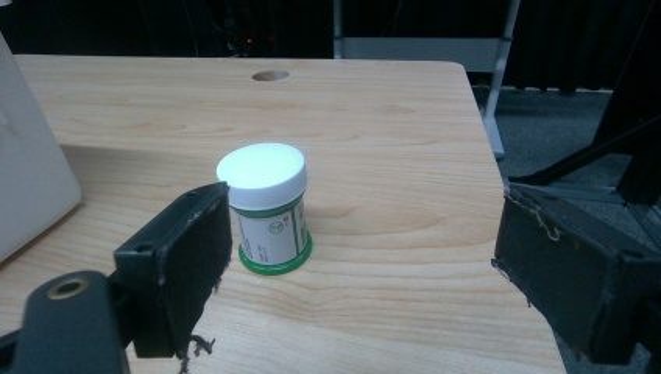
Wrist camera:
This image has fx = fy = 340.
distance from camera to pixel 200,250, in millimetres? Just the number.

79

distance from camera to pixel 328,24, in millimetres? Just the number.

1902

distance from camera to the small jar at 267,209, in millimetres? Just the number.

143

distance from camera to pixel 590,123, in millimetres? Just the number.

1667

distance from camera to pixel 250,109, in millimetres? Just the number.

345

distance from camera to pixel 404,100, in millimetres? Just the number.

346

